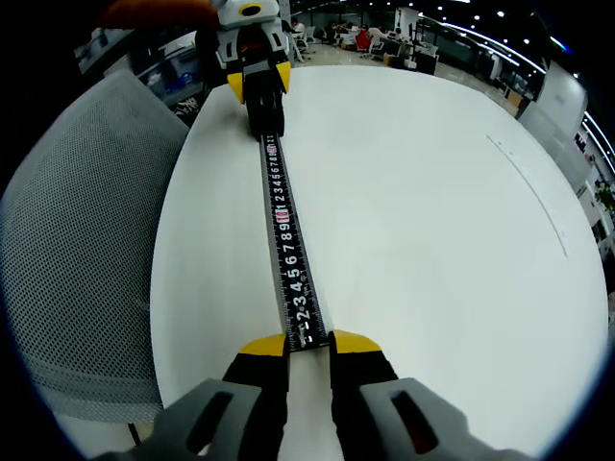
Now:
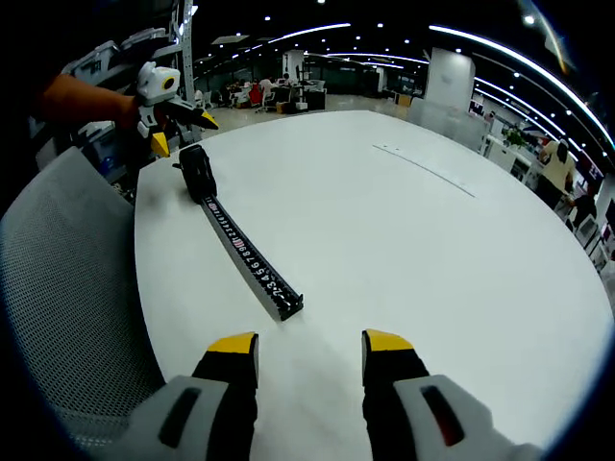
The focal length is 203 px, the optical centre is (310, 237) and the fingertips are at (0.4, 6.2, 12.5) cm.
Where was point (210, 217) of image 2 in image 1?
[263, 163]
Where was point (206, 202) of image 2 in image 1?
[265, 141]
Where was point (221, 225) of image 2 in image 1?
[271, 179]
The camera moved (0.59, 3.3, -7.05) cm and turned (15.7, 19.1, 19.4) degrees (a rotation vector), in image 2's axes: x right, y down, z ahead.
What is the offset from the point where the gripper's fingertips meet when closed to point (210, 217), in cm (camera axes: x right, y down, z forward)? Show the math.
Match in image 1: (263, 163)
Lens distortion: too large to triangulate
Depth ≈ 26.1 cm
Right of the camera ≈ -14.1 cm
Down from the camera ≈ -2.8 cm
Offset = (right, down, depth) − fingertips = (-14.1, -2.8, 26.1) − (0.4, 6.2, 12.5) = (-14.5, -9.0, 13.6) cm
Is that point where the fingertips would close? no
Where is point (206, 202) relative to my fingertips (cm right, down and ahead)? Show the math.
Match in image 1: (265, 141)
Lens distortion: too large to triangulate
Depth ≈ 28.2 cm
Right of the camera ≈ -16.2 cm
Down from the camera ≈ -5.5 cm
Offset = (right, down, depth) − fingertips = (-16.2, -5.5, 28.2) − (0.4, 6.2, 12.5) = (-16.6, -11.7, 15.7) cm
Is that point where the fingertips would close? no
